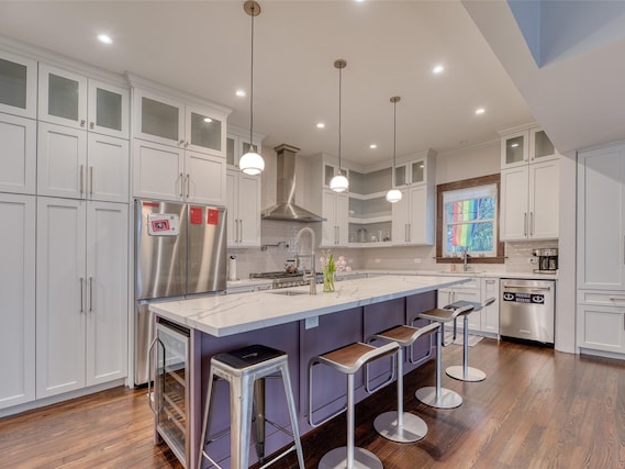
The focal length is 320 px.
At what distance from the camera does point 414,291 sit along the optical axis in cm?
244

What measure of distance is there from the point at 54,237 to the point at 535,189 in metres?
5.29

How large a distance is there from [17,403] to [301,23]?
11.7 ft

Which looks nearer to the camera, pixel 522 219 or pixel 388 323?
pixel 388 323

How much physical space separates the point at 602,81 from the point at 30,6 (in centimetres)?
398

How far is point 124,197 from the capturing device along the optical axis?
2957 mm

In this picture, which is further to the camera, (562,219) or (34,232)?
(562,219)

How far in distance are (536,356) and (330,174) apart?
3853mm

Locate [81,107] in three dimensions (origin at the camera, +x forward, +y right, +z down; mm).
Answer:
(2790, -2002, -1108)

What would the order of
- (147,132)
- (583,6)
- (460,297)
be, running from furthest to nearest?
(460,297), (147,132), (583,6)

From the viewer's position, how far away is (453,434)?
2.11 m

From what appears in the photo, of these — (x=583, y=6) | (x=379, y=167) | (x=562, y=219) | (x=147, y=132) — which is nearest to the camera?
(x=583, y=6)

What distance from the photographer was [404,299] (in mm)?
3051

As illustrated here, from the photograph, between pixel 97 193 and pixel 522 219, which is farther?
pixel 522 219

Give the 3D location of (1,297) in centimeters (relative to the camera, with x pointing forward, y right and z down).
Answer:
(240, -231, 46)

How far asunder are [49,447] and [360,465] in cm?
197

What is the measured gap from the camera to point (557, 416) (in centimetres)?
227

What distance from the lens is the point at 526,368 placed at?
3.21m

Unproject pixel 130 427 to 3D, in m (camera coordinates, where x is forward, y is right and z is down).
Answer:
(2.26, -1.29, 1.37)

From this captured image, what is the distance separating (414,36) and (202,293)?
9.94 ft

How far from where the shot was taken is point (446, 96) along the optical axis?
333 centimetres

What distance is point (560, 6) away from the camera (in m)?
2.06

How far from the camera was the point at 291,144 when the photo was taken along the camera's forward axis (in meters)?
4.98
